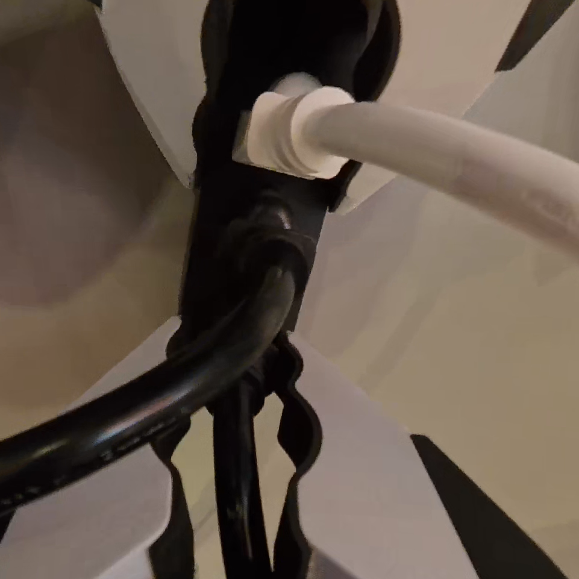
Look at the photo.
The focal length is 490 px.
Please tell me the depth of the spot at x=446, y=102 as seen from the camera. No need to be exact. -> The camera is 12cm from the spot at x=446, y=102.
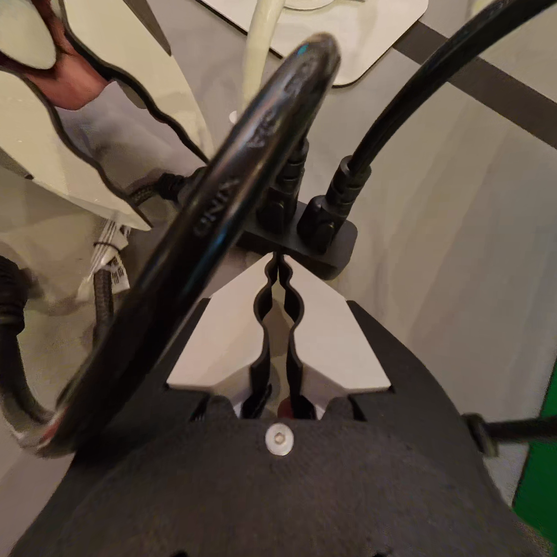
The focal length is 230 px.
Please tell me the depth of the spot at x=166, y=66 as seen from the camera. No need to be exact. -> The camera is 12cm from the spot at x=166, y=66.
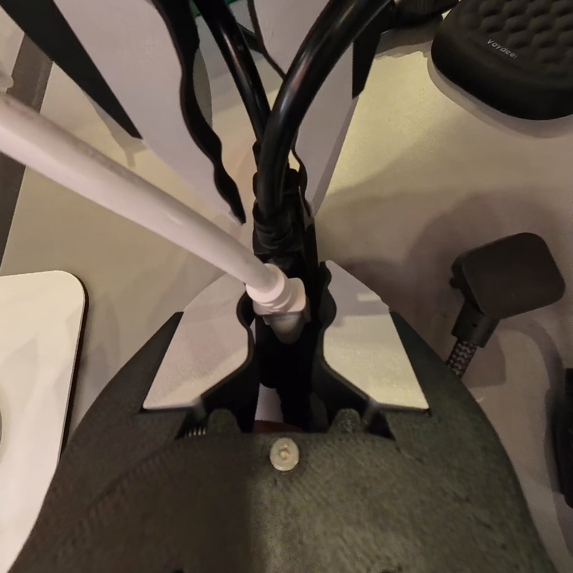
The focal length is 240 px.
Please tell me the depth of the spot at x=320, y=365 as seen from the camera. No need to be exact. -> The camera is 7cm from the spot at x=320, y=365.
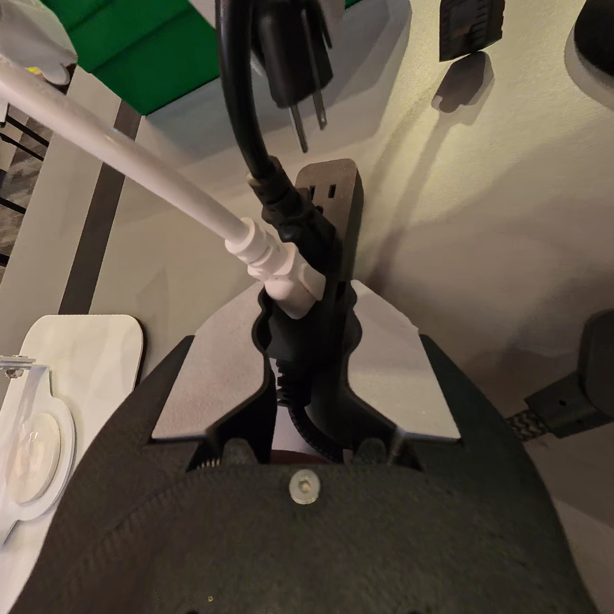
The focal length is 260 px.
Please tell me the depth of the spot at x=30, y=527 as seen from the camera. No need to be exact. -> The camera is 19cm from the spot at x=30, y=527.
